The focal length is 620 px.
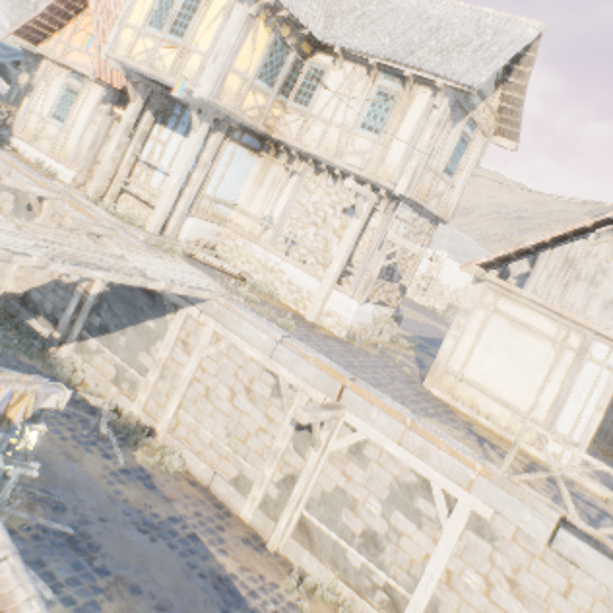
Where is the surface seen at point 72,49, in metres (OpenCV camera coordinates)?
(-7.71, -8.61, 20.25)

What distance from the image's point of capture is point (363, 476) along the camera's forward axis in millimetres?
11962

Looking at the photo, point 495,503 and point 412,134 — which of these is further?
point 412,134

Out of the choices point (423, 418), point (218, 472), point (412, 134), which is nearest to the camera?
point (423, 418)

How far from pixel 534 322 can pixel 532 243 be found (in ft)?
6.34

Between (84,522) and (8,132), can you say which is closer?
(84,522)

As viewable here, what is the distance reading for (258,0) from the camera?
47.6ft

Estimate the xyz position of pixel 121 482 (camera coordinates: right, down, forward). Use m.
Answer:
(-3.35, 3.11, 12.48)

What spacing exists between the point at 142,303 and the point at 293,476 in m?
5.50

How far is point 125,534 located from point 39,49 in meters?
17.1

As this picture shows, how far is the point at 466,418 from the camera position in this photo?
1421 centimetres

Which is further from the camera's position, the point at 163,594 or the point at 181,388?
the point at 181,388

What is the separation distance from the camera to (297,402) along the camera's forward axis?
1266 cm

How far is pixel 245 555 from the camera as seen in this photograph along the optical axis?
1204 cm

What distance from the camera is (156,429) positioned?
14421mm

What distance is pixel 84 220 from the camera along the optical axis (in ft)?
53.5

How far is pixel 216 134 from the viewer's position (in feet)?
54.8

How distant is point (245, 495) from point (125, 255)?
212 inches

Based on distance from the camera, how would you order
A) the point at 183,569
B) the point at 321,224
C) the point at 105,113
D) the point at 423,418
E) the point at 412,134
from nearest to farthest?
the point at 183,569, the point at 423,418, the point at 412,134, the point at 321,224, the point at 105,113

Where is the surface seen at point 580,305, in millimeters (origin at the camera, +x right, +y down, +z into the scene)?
(6062, -69, 13332)

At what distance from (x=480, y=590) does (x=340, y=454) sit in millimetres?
3227

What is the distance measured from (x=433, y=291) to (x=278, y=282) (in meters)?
19.2

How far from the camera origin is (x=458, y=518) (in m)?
10.9
